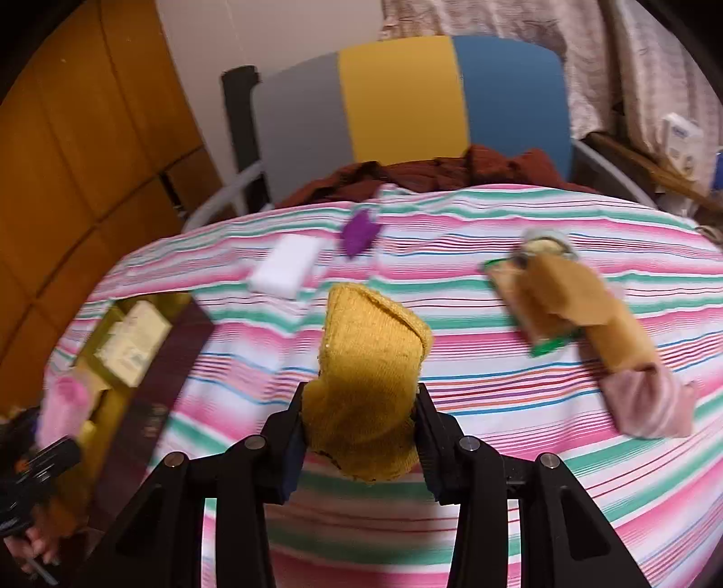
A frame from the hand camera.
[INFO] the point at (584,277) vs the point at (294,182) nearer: The point at (584,277).
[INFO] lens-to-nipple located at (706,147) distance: Nipple not found.
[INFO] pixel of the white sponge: (285,265)
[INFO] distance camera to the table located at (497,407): 16.5 centimeters.
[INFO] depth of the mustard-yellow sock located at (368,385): 8.7 centimeters.
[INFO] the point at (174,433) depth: 19.5 centimeters.
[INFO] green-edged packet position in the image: (531,320)
